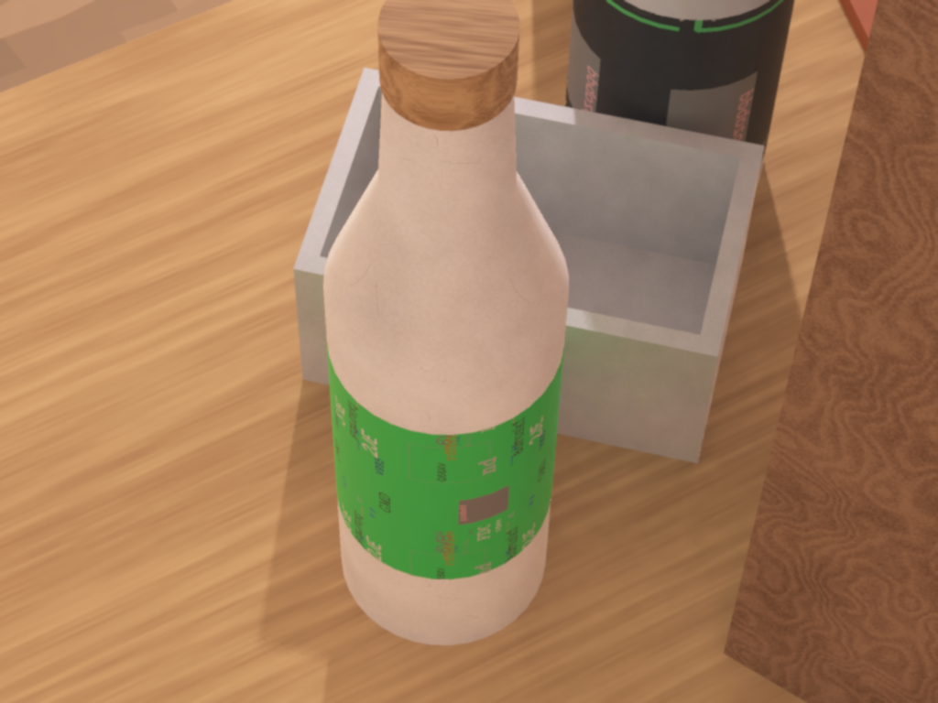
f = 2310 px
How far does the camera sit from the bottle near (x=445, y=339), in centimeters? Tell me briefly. Close to 54.0 cm.
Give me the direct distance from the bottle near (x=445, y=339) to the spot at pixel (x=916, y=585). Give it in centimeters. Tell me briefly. 13.6 cm or so.
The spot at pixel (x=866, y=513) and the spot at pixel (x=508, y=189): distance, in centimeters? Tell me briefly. Around 12.4 cm, point to point.
